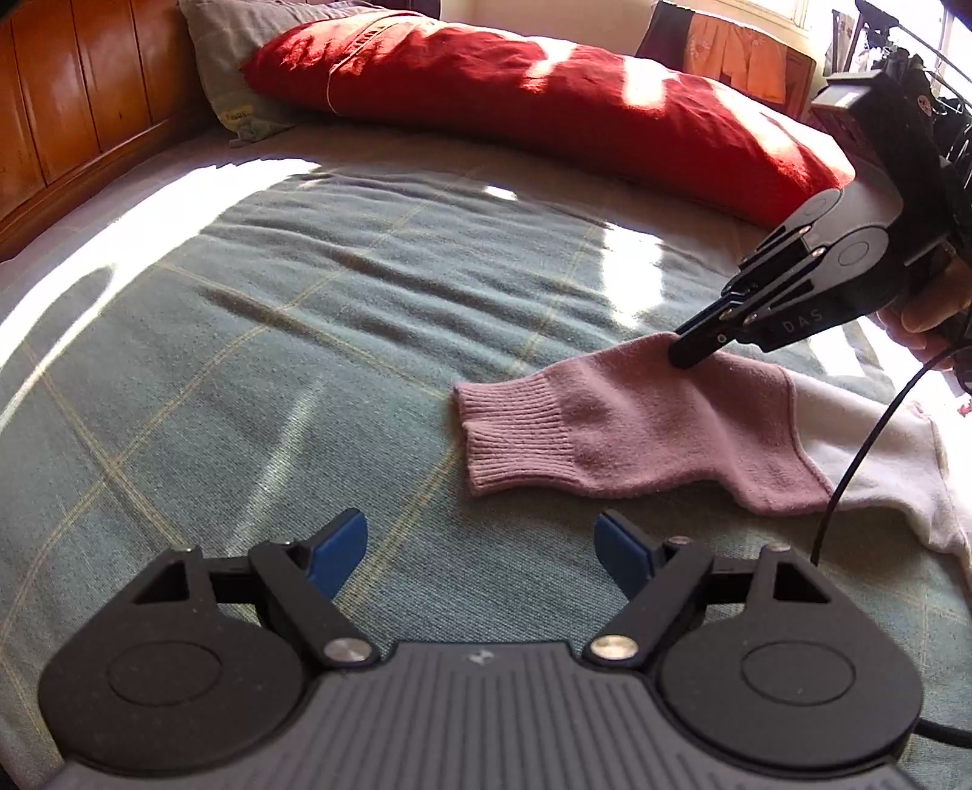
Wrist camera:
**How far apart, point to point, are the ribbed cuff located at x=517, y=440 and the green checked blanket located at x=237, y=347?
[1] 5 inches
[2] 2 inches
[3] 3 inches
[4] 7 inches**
4

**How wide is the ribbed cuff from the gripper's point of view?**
2 inches

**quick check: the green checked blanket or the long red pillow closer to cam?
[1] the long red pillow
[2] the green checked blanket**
2

